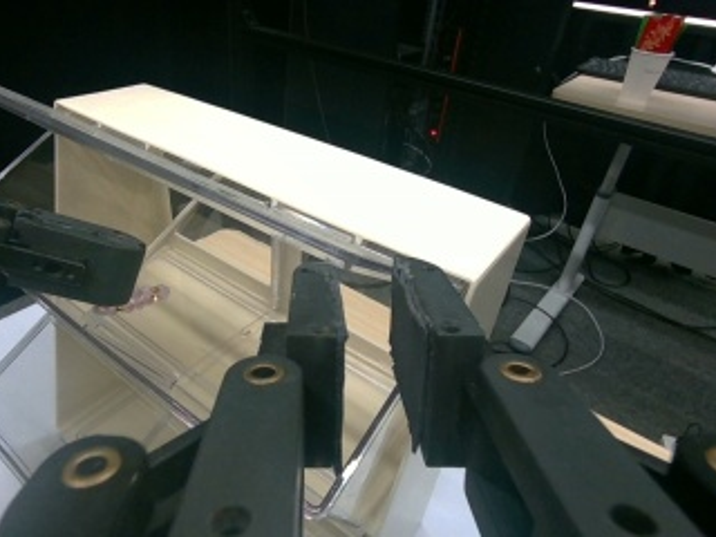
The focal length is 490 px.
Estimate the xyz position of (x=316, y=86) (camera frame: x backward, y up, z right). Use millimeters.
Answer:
(-1769, 668, -154)

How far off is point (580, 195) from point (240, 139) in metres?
1.70

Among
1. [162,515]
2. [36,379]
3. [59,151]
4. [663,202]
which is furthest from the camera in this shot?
[663,202]

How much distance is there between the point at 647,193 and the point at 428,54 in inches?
36.16

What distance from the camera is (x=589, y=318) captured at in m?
1.63

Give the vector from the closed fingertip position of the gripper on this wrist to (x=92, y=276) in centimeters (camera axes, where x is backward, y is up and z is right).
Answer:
(-4.5, 0.4, -9.0)

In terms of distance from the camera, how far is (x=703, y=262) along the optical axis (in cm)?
145.3

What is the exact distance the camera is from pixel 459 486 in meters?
0.38

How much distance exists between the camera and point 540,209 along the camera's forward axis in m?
1.78

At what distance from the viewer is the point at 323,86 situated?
69.31 inches

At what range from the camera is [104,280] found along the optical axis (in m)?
0.16

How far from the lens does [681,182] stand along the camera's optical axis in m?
1.70

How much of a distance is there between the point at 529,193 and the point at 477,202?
155.3cm

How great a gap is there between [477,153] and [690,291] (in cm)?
92.3

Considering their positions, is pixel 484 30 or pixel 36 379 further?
pixel 484 30

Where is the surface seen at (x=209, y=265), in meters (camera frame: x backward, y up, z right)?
(-0.357, 0.003, -0.112)

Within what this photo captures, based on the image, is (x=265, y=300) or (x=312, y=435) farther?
(x=265, y=300)

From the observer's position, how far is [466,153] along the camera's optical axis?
5.713 feet

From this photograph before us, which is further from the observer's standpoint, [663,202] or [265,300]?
[663,202]

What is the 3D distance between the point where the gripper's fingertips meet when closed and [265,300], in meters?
0.23

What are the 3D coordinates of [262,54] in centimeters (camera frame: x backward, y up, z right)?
(-156.2, 69.8, -31.2)

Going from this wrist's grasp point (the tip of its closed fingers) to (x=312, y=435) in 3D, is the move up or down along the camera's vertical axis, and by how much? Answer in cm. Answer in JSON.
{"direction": "down", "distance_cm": 2.1}

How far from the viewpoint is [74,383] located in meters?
0.36

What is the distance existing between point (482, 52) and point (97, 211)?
5.545 feet

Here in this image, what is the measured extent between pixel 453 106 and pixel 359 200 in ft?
5.60

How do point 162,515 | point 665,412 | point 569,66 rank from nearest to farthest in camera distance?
1. point 162,515
2. point 665,412
3. point 569,66

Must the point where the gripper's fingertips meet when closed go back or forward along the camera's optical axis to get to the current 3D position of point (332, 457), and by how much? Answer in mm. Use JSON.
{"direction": "back", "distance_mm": 33}
